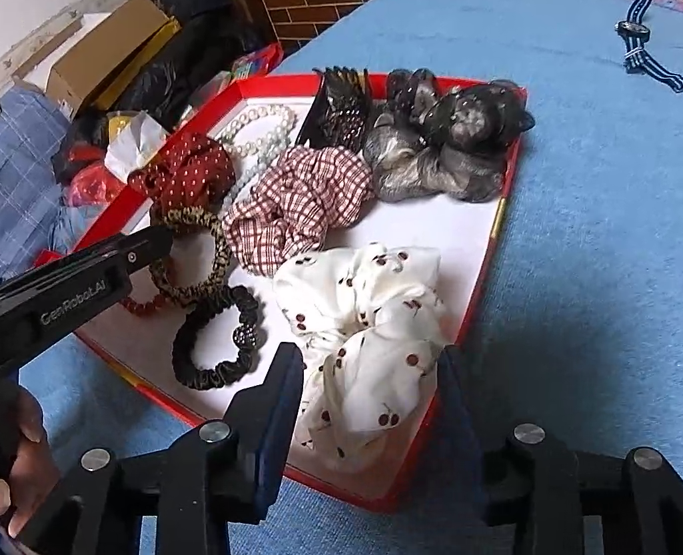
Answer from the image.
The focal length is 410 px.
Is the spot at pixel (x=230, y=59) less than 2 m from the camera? yes
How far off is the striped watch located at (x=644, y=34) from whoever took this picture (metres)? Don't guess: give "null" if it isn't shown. approx. 0.290 m
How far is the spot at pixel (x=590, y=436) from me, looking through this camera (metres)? approx. 0.134 m
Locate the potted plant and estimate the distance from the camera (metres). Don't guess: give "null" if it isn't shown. null
